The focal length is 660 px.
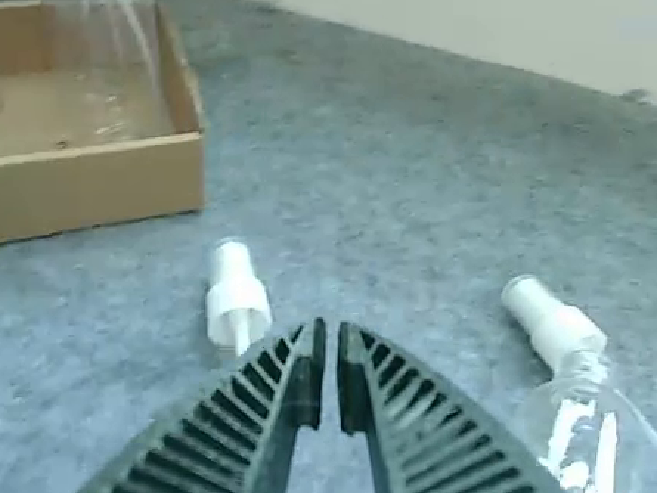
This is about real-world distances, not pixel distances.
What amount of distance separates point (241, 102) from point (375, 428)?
0.32 metres

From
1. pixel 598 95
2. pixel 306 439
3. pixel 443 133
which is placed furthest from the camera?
pixel 598 95

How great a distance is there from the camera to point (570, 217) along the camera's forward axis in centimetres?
32.6

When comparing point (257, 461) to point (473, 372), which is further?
point (473, 372)

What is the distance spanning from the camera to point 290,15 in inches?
18.80

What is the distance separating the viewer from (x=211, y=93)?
15.51 inches

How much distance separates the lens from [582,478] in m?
0.19

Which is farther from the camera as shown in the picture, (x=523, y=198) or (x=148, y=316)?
(x=523, y=198)

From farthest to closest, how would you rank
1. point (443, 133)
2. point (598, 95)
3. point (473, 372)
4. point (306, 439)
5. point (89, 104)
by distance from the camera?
point (598, 95) → point (443, 133) → point (89, 104) → point (473, 372) → point (306, 439)

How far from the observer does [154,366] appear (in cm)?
25.2

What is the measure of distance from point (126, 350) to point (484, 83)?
11.09 inches

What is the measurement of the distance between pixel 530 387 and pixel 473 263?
2.64 inches

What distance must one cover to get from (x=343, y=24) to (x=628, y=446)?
34.9cm

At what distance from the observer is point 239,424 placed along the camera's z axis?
3.97 inches

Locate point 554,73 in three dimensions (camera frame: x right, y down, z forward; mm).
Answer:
(152, -117, 433)

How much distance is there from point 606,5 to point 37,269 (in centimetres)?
34.8

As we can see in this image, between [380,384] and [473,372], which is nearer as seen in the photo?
[380,384]

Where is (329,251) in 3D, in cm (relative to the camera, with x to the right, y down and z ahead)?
(0.1, 0.2, 30.1)

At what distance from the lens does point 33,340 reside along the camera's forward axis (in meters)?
0.26

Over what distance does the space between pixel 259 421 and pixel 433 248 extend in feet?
0.71

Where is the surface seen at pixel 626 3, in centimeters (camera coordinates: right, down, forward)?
(18.2, -14.8, 38.8)

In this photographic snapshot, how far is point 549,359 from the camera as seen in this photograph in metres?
0.25

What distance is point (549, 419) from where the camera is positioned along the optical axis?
0.22 meters
